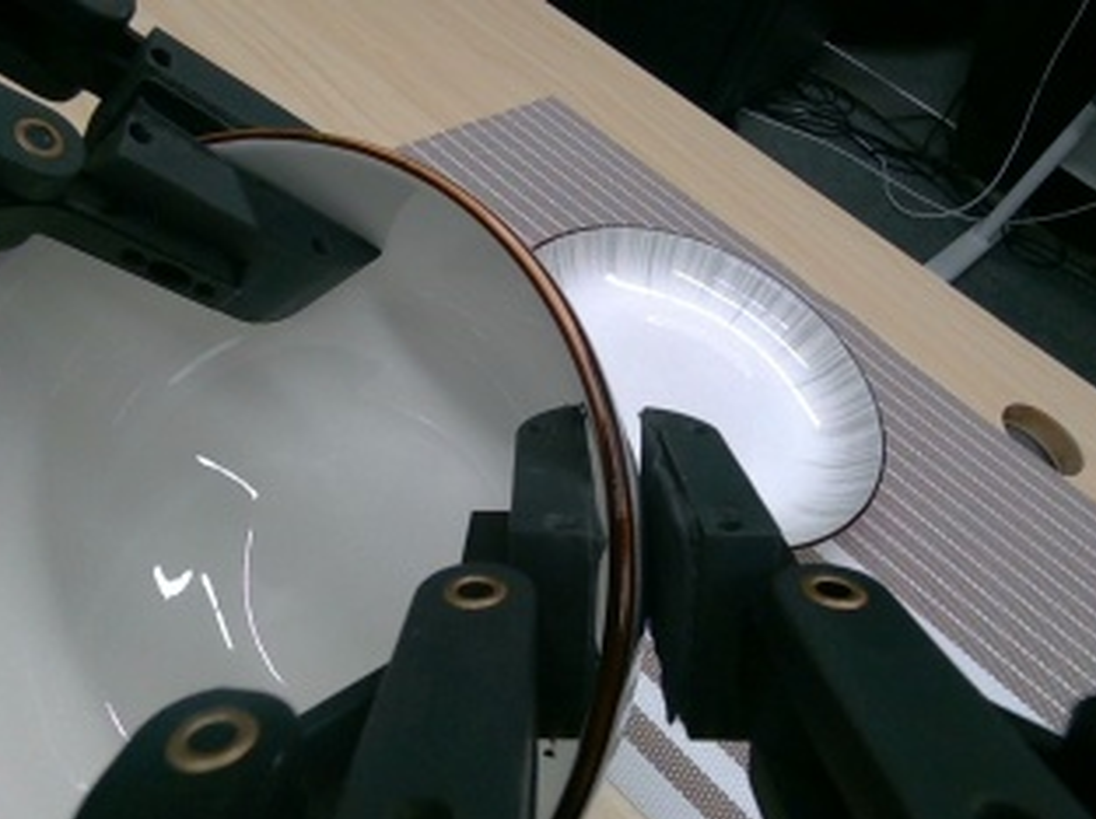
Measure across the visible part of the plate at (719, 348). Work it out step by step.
Physical span ≈ 17.8 cm
Edges: (558, 239), (877, 480)
Span in the image = √((877 − 558)² + (480 − 239)²) = 400 px
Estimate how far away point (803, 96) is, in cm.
211.2
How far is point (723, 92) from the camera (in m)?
1.697
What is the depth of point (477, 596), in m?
0.067
